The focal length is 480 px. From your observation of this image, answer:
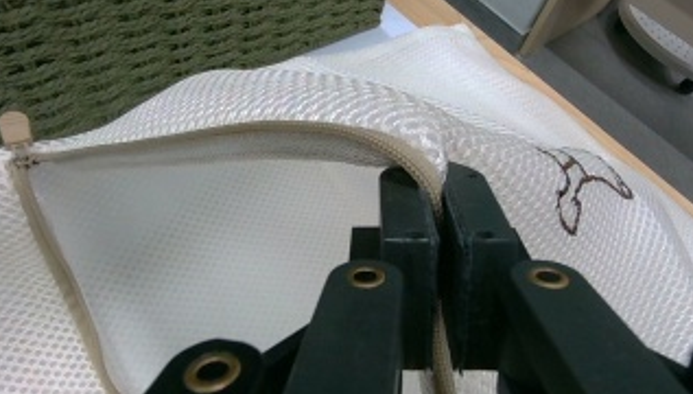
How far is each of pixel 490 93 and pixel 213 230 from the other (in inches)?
9.87

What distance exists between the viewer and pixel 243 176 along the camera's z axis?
28.5 cm

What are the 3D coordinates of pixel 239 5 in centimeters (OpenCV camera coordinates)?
(-6.7, -12.0, 29.8)

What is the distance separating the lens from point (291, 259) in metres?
0.273

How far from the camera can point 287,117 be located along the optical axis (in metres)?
0.108

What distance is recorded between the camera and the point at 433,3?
1.580ft

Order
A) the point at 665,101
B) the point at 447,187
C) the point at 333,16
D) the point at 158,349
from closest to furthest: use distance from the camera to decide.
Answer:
1. the point at 447,187
2. the point at 158,349
3. the point at 333,16
4. the point at 665,101

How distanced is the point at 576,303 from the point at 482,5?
161.9 centimetres

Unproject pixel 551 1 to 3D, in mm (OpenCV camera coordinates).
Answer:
(607, -579, 1327)

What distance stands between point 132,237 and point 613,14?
202.6 cm

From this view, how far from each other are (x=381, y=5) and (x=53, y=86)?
25.3cm

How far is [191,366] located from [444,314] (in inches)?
1.74

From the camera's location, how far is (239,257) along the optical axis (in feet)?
0.875

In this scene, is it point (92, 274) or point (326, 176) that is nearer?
point (92, 274)

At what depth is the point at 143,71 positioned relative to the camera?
28.8 centimetres

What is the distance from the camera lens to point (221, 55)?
322 millimetres

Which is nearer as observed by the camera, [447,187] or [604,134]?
[447,187]

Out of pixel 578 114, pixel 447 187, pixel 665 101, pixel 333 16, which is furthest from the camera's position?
pixel 665 101

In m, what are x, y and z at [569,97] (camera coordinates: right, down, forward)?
(0.694, -0.309, 1.411)

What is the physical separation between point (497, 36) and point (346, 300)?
1570 mm

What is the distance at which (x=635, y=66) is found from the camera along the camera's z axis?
1.573 m

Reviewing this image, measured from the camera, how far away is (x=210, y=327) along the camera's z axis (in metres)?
0.248

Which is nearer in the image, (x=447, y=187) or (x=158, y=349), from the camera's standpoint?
(x=447, y=187)
